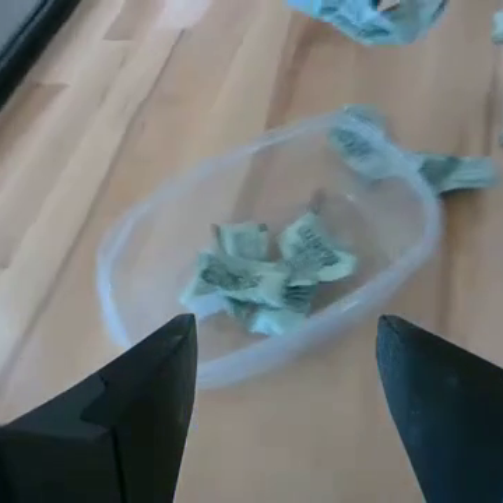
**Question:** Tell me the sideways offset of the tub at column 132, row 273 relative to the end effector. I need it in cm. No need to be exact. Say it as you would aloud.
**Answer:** Left by eight centimetres.

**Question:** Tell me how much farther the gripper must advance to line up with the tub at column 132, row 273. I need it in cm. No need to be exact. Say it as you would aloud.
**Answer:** Fourteen centimetres.

